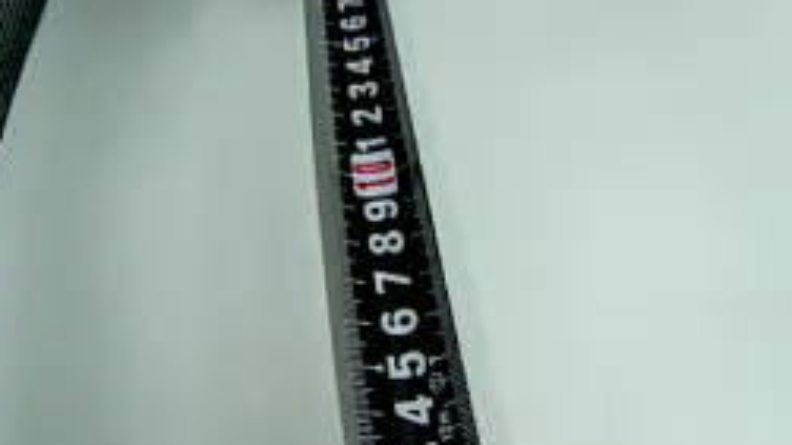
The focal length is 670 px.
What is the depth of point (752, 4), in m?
0.21
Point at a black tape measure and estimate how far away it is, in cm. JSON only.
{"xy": [414, 427], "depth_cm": 13.2}
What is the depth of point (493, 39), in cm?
20.4
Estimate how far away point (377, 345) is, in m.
0.14
